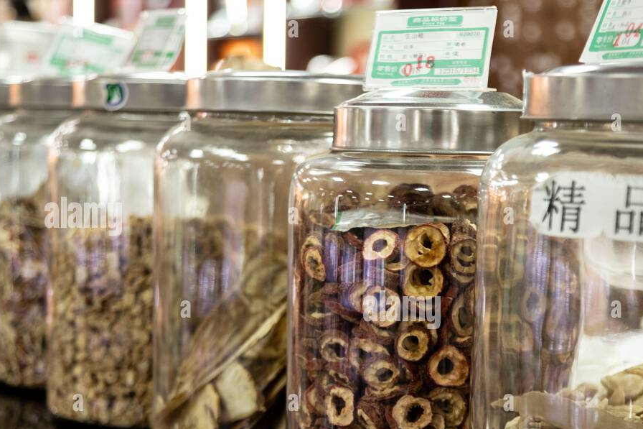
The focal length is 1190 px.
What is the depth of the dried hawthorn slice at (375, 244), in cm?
87.9
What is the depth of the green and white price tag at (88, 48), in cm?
154.3
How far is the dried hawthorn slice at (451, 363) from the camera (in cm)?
88.2
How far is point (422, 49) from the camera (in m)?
0.930
